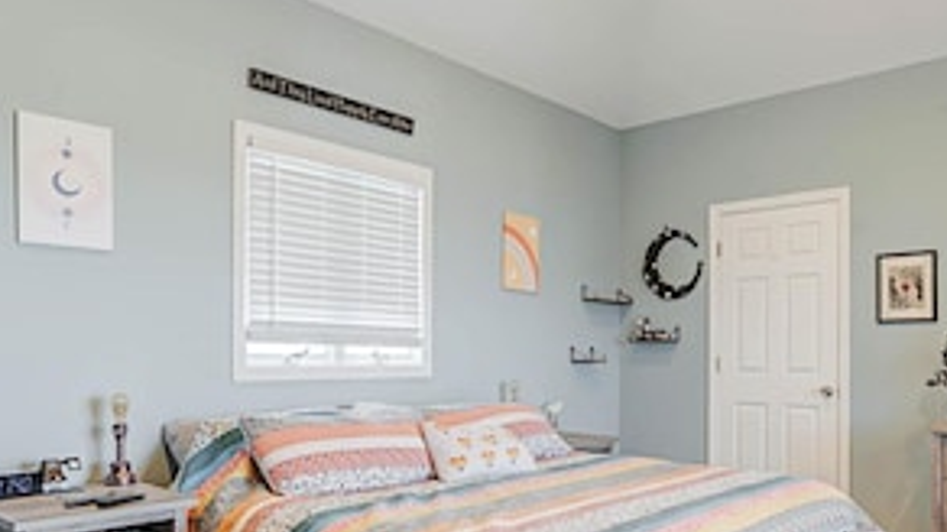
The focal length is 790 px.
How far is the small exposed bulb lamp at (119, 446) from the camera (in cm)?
287.3
